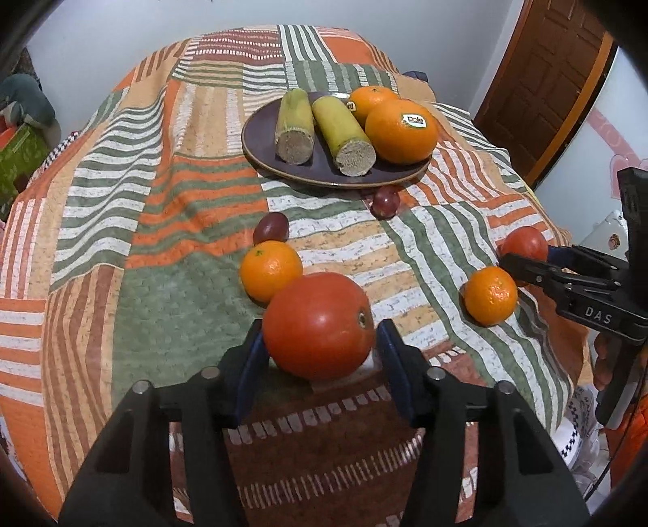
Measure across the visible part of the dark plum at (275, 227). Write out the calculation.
Physical size ~ 2.2 cm
Endpoints: (254, 229), (289, 226)
Size in the image = sqrt((289 - 254)**2 + (229 - 226)**2) = 35 px
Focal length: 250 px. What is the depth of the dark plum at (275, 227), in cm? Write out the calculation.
Distance = focal length * physical size / size in the image = 250 * 2.2 / 35 = 15.7 cm
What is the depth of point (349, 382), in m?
0.111
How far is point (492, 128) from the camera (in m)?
1.492
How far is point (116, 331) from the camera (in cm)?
10.2
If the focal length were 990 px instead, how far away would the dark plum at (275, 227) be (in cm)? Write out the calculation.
Distance = focal length * physical size / size in the image = 990 * 2.2 / 35 = 62.2 cm
